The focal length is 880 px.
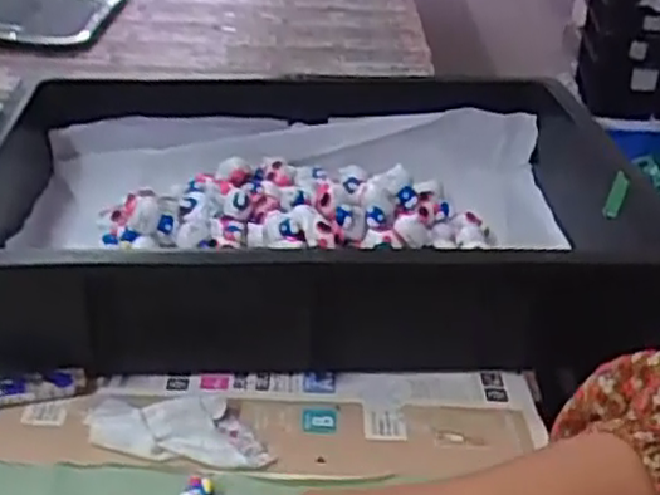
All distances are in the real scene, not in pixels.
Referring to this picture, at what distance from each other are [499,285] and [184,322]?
180 millimetres

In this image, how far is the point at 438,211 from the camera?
2.107ft

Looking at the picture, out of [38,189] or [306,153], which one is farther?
[306,153]

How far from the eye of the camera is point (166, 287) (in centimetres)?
48.2

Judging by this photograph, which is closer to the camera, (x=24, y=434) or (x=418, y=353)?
(x=24, y=434)

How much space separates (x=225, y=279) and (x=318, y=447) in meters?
0.105

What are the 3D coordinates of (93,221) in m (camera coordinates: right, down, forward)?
(-0.178, -0.019, 0.659)

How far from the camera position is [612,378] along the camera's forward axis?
14.94 inches

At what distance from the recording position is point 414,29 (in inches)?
46.04

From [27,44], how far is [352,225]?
2.015 feet

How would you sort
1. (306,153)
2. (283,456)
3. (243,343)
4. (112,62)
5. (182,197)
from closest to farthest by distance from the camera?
(283,456)
(243,343)
(182,197)
(306,153)
(112,62)

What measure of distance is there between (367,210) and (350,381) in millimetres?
132

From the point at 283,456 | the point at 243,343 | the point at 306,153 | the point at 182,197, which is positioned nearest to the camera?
the point at 283,456

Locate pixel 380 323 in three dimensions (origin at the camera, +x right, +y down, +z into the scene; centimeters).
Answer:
(2.9, 4.4, 51.0)

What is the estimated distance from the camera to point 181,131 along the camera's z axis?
0.726 meters

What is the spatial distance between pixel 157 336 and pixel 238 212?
0.165 metres

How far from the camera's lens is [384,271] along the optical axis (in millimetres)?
480

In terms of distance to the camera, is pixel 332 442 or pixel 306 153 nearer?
pixel 332 442

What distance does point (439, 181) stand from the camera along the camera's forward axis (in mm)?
728

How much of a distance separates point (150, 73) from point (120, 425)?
654mm

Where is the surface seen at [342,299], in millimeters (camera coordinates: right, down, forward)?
(7, 29, 495)

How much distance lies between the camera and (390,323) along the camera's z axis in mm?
510

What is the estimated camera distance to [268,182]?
70.3cm
